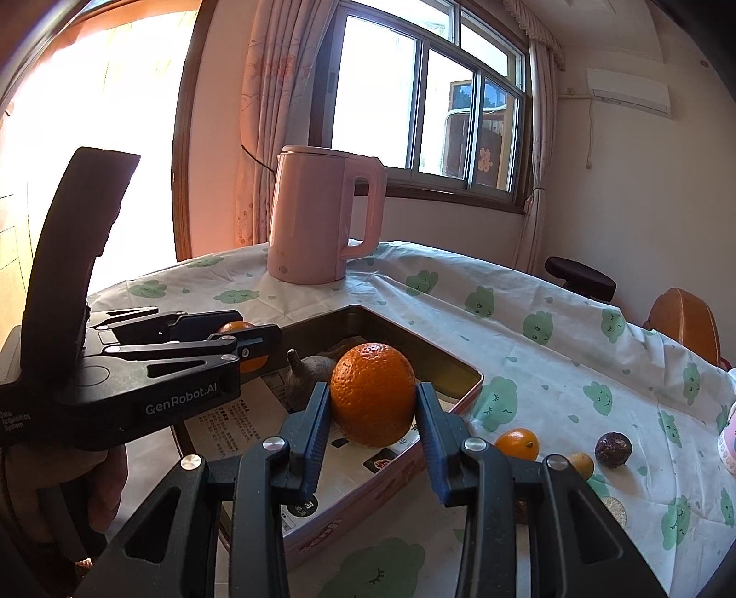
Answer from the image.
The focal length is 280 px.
The spot at (311, 86) closer than the spot at (471, 166)? Reply YES or NO. YES
Quick one: depth of the spot at (247, 235)? approximately 93 centimetres
Estimate the distance between the camera and the spot at (589, 443). approximately 18 centimetres
Report the point-to-point distance between the spot at (379, 311) and the spot at (269, 195). approximately 77 centimetres
